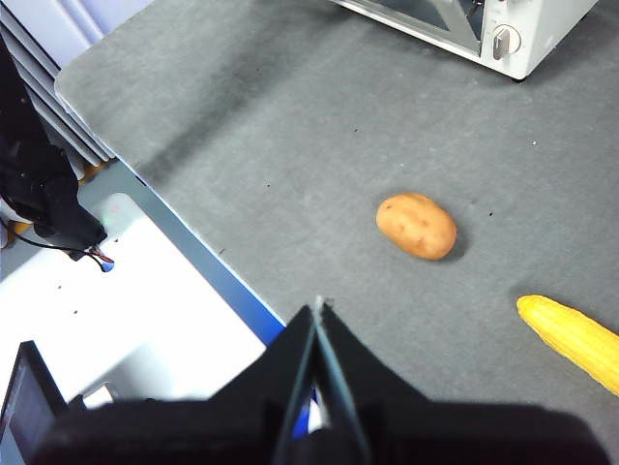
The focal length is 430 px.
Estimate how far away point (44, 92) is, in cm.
144.0
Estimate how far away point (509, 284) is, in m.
0.46
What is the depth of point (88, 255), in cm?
58.0
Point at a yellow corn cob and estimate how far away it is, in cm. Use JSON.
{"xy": [581, 339], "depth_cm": 38.6}
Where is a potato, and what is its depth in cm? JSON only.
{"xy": [409, 217], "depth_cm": 46.5}
